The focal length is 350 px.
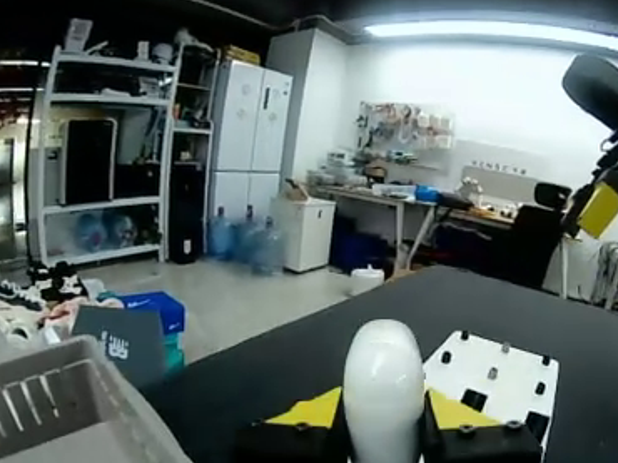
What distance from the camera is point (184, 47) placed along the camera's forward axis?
2.85 metres

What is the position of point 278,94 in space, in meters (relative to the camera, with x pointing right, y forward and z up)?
(-0.377, 3.534, 1.435)

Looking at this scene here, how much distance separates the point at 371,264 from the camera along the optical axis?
3.07 meters

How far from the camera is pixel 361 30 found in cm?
366.0

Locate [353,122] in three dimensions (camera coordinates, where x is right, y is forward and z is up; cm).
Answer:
(47.3, 394.6, 126.4)

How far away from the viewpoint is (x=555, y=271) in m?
2.47

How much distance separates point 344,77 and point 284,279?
2598mm

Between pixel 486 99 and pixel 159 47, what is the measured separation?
3094 millimetres

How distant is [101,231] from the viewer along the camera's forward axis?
269.2cm

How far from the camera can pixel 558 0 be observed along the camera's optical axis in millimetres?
2007

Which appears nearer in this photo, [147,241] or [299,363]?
[299,363]

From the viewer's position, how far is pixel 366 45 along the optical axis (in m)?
3.81

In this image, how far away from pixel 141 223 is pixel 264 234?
3.868 ft

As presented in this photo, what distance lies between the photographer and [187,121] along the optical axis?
312.1 cm

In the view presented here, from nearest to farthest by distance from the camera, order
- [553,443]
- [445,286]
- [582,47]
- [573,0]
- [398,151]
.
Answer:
[553,443]
[445,286]
[573,0]
[582,47]
[398,151]

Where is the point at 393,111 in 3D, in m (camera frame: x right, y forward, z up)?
(0.855, 3.565, 1.307)

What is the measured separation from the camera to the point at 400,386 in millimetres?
83

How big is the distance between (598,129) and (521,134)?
0.74 metres

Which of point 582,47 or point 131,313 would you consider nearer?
point 131,313

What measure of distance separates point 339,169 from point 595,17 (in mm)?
2960

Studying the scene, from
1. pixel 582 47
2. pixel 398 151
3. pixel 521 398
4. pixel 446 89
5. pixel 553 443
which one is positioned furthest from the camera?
pixel 398 151

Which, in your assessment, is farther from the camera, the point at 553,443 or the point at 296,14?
the point at 296,14

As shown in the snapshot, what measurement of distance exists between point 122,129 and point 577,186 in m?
4.12
